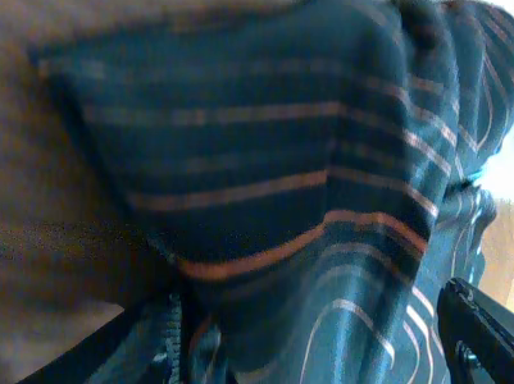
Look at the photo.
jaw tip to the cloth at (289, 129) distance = 4.1 cm
